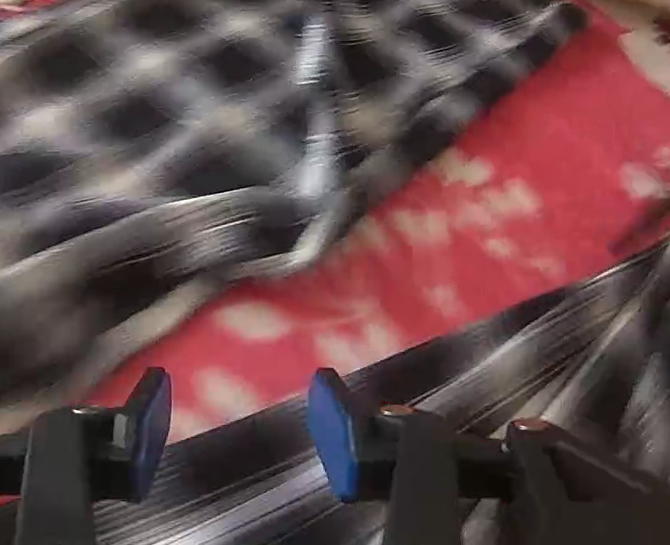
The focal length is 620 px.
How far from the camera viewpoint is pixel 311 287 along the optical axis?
0.210m

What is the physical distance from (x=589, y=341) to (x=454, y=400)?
0.205 ft

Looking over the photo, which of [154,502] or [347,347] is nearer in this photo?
[154,502]

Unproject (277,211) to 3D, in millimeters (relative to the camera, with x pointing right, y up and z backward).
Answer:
(-21, 22, -223)

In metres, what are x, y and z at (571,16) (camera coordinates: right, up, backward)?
(0.160, 0.162, -0.361)

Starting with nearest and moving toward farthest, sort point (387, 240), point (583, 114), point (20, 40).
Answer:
point (387, 240) → point (20, 40) → point (583, 114)

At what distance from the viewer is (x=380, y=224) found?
0.760 feet

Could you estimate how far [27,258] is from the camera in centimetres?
19.3

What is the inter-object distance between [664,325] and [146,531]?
0.197 meters

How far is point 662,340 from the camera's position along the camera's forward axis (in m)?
0.214

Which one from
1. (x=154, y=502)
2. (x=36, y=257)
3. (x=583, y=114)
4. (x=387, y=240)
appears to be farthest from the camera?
(x=583, y=114)

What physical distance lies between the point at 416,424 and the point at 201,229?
0.133 meters

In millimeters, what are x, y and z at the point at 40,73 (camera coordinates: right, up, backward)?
(-135, 92, -254)

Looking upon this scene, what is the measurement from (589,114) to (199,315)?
9.19 inches

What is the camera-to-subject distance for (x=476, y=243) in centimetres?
23.4

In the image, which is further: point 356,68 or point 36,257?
point 356,68

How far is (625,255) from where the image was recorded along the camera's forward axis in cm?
24.6

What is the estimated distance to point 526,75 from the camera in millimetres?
315

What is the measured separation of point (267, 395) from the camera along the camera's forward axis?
7.31 inches

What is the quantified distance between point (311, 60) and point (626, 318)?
0.183 meters

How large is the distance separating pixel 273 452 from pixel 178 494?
0.099ft

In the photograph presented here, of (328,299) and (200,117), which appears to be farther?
(200,117)

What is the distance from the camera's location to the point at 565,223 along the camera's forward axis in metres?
0.250
